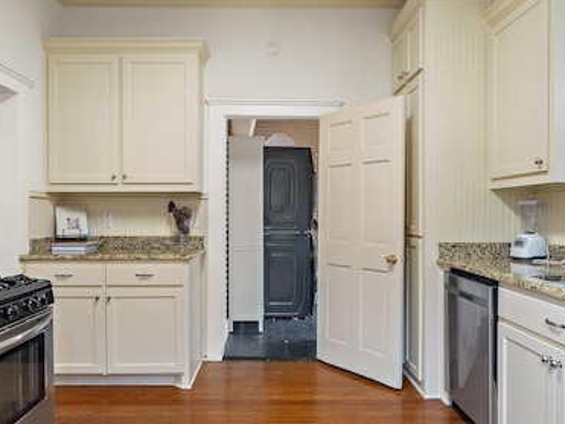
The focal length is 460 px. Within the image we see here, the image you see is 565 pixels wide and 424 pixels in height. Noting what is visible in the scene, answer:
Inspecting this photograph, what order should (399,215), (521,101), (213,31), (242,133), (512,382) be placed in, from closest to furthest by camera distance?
(512,382)
(521,101)
(399,215)
(213,31)
(242,133)

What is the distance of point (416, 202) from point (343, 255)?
665 millimetres

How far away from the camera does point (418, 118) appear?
3.08 m

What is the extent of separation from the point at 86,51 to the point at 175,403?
2495 mm

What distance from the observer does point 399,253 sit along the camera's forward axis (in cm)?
305

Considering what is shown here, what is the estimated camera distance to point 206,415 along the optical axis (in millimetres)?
2662

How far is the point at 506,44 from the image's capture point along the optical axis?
8.94ft

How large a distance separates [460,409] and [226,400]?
4.56 ft

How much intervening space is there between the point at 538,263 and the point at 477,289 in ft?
1.53

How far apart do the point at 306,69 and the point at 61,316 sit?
8.32 ft

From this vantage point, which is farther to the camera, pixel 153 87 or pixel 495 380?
pixel 153 87

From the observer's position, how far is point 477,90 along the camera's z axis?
9.72ft

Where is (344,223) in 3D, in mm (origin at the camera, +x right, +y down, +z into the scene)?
(455, 84, 3413)

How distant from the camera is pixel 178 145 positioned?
10.9ft

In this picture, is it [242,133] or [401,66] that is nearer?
[401,66]

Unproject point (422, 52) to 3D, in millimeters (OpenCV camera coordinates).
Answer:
(888, -1013, 2974)

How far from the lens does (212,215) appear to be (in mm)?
3651

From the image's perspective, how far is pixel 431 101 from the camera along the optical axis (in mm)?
2957

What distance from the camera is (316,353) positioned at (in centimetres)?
383

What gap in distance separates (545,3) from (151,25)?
269cm

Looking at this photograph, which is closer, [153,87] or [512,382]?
[512,382]

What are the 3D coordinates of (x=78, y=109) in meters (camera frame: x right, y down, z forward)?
(-1.48, -0.75, 3.31)

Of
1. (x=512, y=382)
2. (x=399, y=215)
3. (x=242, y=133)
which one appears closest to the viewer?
(x=512, y=382)
